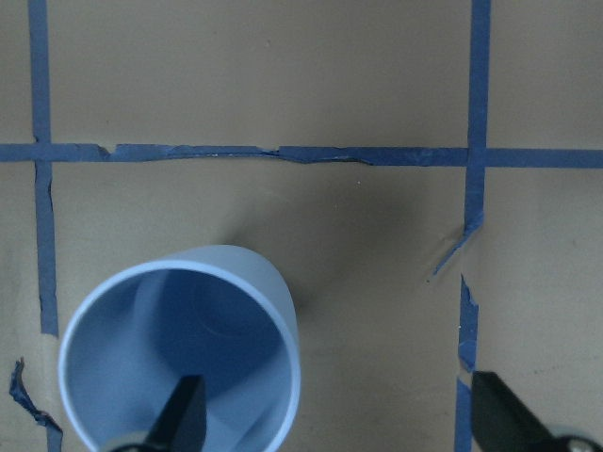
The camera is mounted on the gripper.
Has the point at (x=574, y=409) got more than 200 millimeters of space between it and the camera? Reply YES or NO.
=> YES
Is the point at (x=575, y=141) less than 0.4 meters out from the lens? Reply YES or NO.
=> YES
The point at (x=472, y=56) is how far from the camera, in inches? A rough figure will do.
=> 9 inches
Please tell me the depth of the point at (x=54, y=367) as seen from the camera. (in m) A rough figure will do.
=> 0.25 meters
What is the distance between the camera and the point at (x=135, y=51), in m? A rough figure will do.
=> 0.23 meters
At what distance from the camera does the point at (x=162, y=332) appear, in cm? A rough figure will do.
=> 21 centimeters
